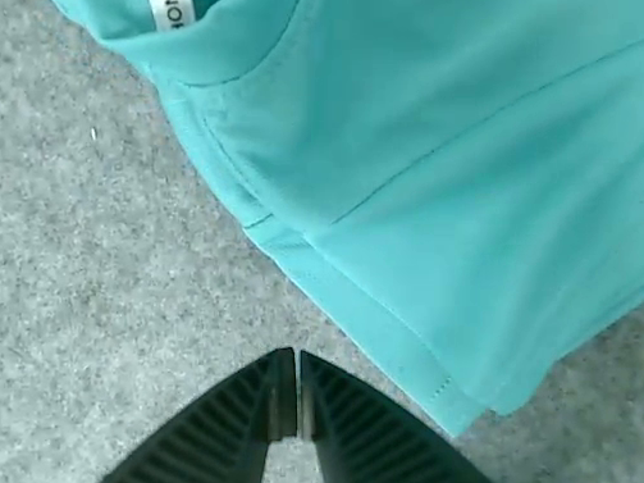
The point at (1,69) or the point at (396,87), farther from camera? The point at (1,69).
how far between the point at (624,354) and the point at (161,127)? 15.2 cm.
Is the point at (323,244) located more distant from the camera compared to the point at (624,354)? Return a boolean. False
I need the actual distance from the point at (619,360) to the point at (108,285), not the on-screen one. 15.7 cm.
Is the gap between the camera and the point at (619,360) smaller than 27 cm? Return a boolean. True
